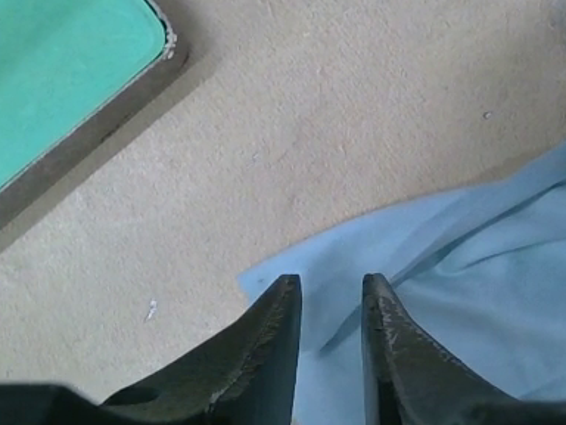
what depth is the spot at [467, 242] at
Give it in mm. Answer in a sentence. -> The spot at [467, 242] has a depth from the camera of 162 mm.
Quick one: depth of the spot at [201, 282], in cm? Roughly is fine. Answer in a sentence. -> The distance from the camera to the spot at [201, 282] is 18 cm.
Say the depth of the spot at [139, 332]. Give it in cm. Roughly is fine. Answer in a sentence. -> The camera is separated from the spot at [139, 332] by 18 cm.
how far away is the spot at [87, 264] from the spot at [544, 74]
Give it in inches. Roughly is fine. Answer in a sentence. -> The 3D distance between the spot at [544, 74] and the spot at [87, 264] comes to 6 in.
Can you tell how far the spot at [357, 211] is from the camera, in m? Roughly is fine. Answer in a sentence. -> In this image, the depth of the spot at [357, 211] is roughly 0.17 m.
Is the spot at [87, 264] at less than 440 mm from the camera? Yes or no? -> Yes
